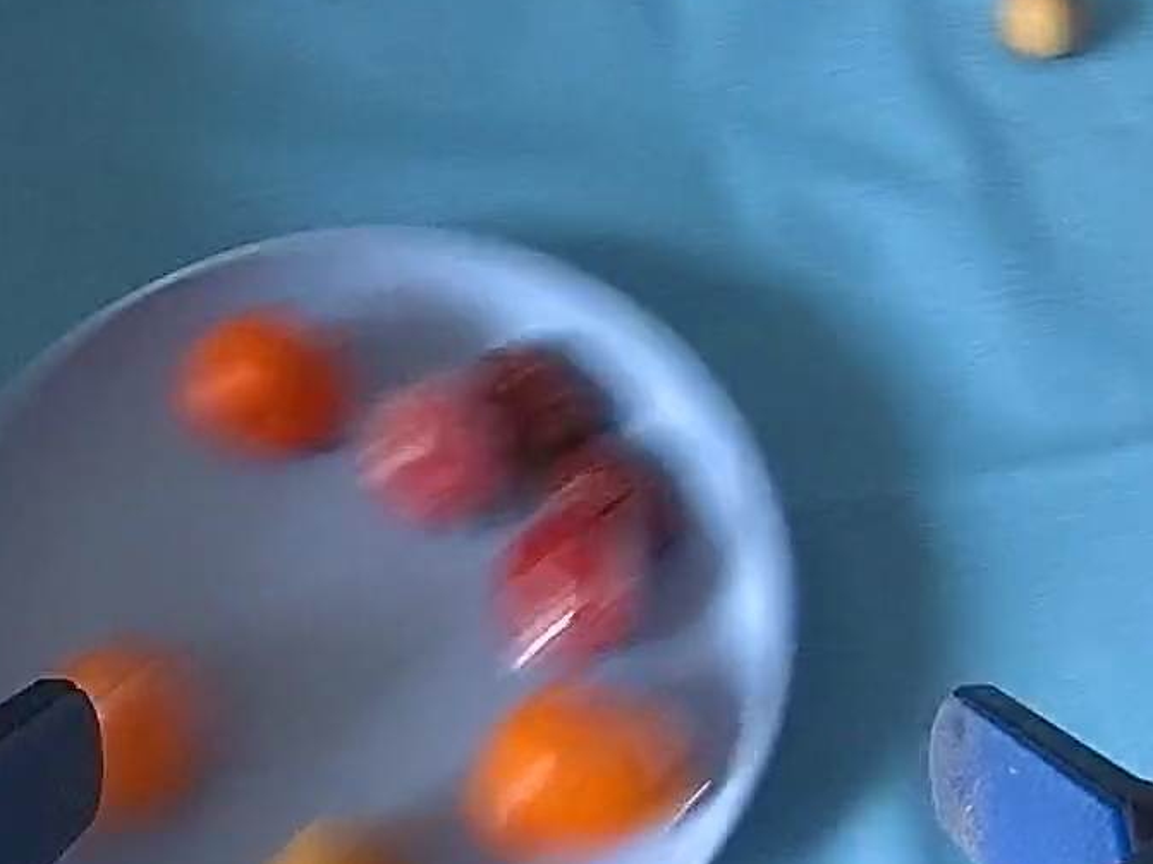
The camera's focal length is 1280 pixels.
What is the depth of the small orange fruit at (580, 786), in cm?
26.4
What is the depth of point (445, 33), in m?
0.381
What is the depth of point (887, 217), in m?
0.337
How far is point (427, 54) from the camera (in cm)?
37.7
